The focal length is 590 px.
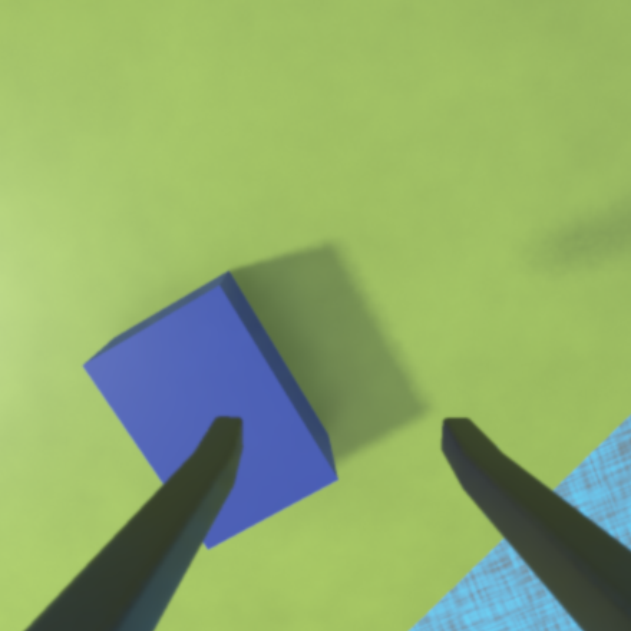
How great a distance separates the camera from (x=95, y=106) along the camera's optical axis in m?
0.236

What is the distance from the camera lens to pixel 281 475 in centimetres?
22.7

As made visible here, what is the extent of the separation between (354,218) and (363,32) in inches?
2.89

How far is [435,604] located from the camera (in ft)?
0.959

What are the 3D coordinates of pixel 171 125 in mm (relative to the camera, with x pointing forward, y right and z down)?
(239, -59, -78)

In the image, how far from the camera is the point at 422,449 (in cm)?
27.5

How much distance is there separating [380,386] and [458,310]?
1.89 inches

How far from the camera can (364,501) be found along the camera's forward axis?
0.279 meters

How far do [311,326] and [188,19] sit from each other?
13.4cm

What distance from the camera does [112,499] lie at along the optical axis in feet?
0.888

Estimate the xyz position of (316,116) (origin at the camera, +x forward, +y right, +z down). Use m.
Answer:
(0.242, 0.000, -0.081)

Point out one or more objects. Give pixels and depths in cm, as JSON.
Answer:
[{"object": "block", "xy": [207, 382], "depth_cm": 21.7}]

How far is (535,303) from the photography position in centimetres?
26.5

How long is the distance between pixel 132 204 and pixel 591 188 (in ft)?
0.635

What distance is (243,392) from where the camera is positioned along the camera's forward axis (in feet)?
0.719

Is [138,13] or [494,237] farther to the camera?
[494,237]
